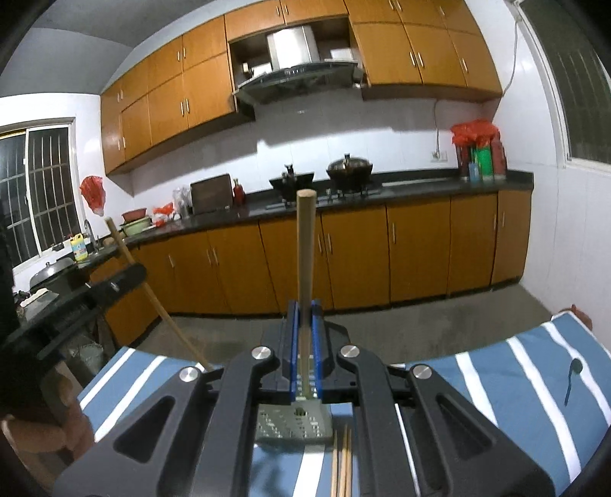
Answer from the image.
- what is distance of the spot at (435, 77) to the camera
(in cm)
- 109.0 cm from the camera.
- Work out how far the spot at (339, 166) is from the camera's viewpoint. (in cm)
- I'd say 142.9 cm.
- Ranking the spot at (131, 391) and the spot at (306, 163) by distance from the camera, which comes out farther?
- Probably the spot at (306, 163).
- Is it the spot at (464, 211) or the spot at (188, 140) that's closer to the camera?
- The spot at (464, 211) is in front.
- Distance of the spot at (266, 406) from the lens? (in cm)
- I'd say 20.8 cm.
